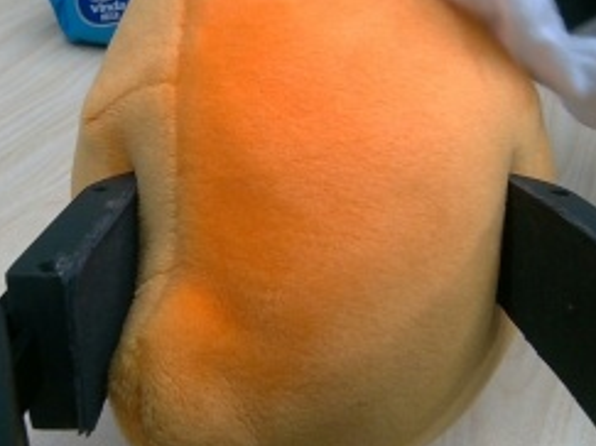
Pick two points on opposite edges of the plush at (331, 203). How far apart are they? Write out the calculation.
Physical size ≈ 7.3 cm
Edge pixels: (80, 138), (498, 247)
Size in the image = √((498 - 80)² + (247 - 138)²) = 432 px
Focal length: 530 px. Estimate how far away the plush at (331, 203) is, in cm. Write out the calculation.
Distance from the camera = focal length × physical size / size in the image = 530 × 7.3 / 432 = 9.0 cm
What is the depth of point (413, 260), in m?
0.091
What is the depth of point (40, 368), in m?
0.068
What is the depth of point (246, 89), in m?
0.081
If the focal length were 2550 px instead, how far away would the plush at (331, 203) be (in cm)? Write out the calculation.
Distance from the camera = focal length × physical size / size in the image = 2550 × 7.3 / 432 = 43.1 cm
